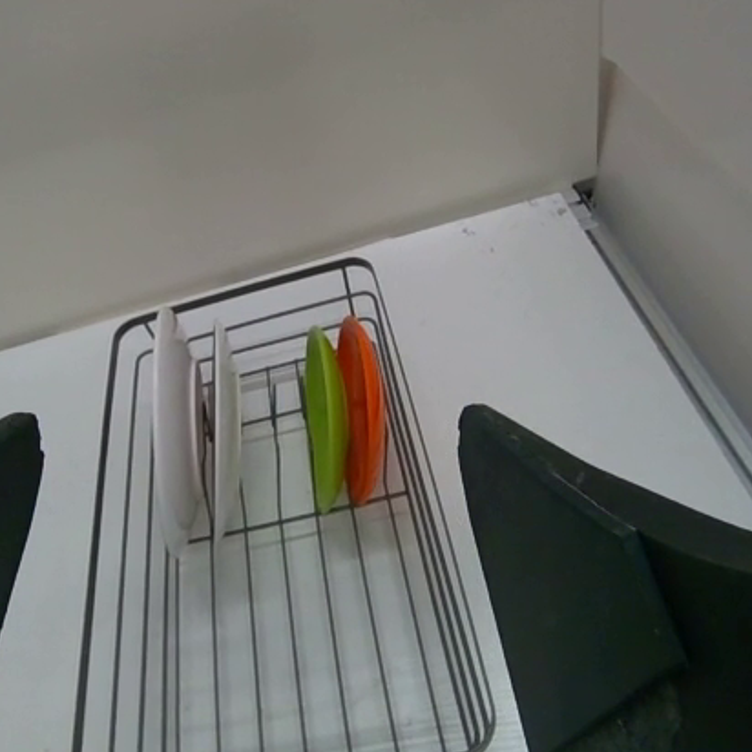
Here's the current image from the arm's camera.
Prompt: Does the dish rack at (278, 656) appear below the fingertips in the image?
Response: yes

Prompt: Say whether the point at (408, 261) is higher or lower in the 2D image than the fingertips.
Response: higher

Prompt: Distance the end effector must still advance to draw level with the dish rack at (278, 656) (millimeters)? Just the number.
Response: 76

